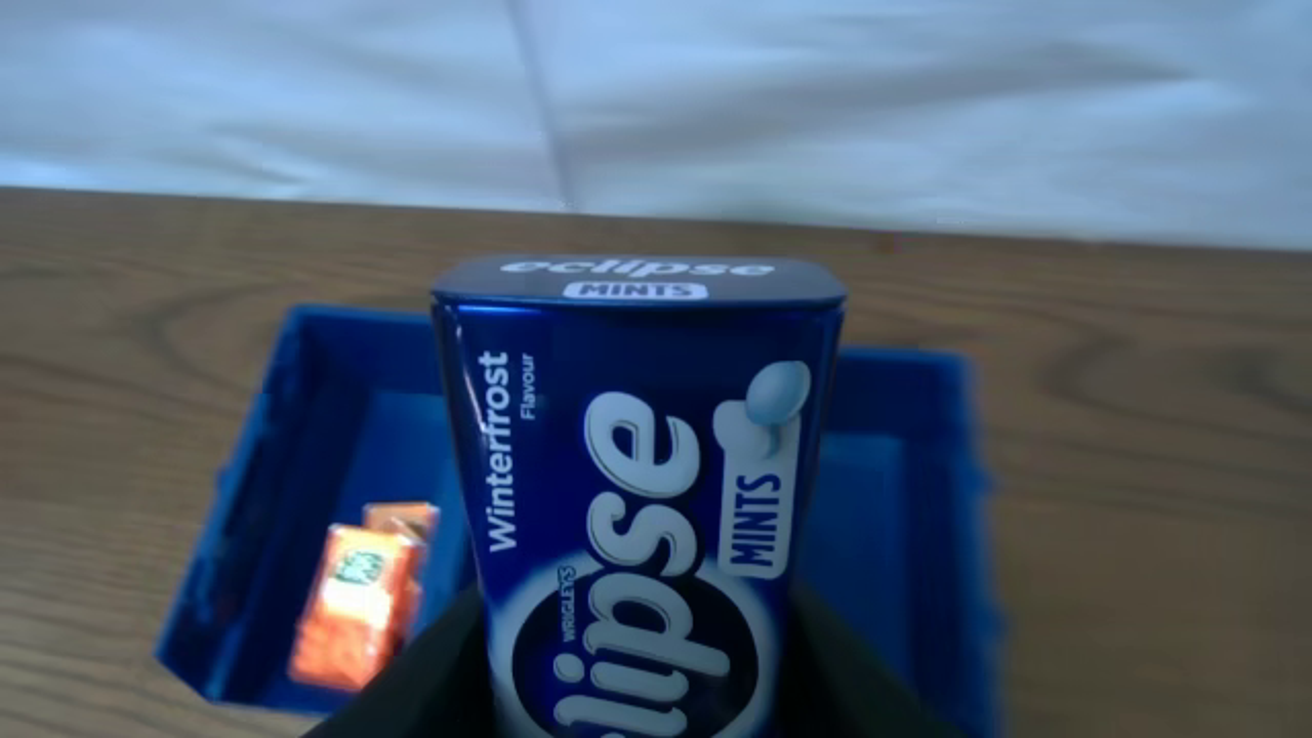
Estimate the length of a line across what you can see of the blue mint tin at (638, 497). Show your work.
Physical size ≈ 3.3 cm
Opposite edges: (466, 497), (806, 497)
Size in pixels = 806 - 466 = 340 px
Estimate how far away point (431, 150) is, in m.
0.379
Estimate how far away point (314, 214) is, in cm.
43.5
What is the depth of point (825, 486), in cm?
33.5
